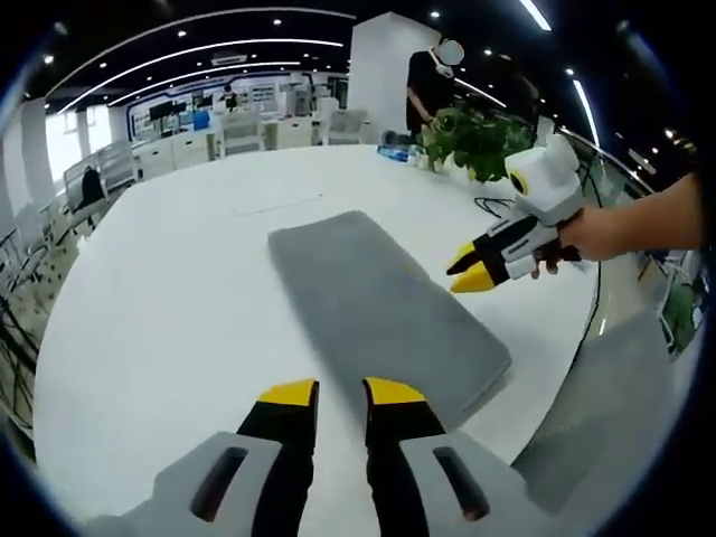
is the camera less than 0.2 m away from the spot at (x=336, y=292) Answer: no
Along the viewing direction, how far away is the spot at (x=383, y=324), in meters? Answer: 0.271 m
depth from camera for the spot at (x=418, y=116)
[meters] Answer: 1.422 m
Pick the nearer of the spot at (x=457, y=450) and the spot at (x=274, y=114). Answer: the spot at (x=457, y=450)
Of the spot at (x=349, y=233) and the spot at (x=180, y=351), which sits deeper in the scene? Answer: the spot at (x=349, y=233)
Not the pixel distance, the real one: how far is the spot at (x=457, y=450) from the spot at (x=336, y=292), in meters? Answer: 0.261 m
